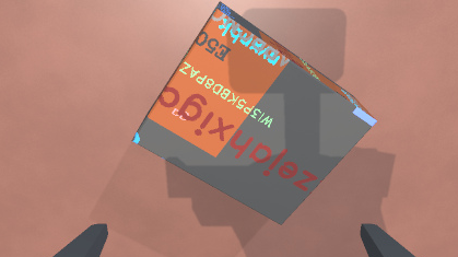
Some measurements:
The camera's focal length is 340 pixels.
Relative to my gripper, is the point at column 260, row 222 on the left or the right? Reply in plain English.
Easy: right.

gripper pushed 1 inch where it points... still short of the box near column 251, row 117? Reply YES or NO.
YES

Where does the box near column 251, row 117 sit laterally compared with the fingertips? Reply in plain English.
0.3 inches right, more or less.

